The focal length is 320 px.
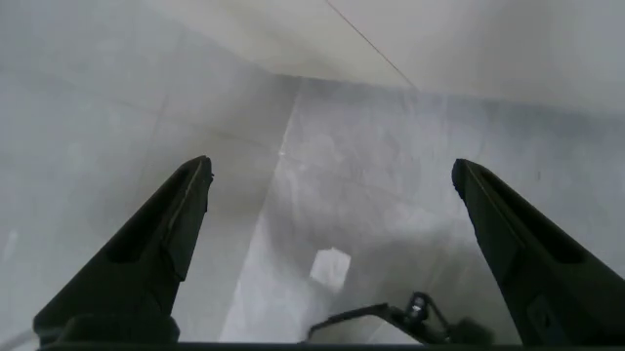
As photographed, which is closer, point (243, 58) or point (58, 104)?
point (58, 104)

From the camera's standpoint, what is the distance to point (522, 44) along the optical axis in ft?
1.131

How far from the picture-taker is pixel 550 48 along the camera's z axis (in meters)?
0.335

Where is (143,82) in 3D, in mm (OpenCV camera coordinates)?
(-361, -199, 677)

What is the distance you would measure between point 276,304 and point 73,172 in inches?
25.12

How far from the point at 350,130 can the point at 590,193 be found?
21.13 inches

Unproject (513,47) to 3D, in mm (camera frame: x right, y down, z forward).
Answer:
(227, -144, 355)

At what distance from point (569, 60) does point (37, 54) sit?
0.800m

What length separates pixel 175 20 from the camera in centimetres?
67.0

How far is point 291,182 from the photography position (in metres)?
1.017

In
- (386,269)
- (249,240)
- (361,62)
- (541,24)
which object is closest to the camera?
(541,24)

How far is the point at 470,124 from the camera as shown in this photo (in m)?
0.689

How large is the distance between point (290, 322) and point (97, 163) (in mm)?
648

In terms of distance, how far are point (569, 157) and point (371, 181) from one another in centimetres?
40.5

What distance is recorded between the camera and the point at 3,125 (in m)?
0.556

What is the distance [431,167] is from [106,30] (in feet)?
2.383

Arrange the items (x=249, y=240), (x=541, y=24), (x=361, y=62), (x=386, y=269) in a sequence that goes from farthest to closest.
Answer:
(x=249, y=240), (x=386, y=269), (x=361, y=62), (x=541, y=24)

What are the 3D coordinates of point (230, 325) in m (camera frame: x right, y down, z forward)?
(-0.275, 0.511, 1.079)

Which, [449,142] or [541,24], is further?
[449,142]

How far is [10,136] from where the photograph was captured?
56.7 cm

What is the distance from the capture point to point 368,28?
42.2 cm

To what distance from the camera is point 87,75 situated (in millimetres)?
611

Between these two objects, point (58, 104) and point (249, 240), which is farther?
point (249, 240)
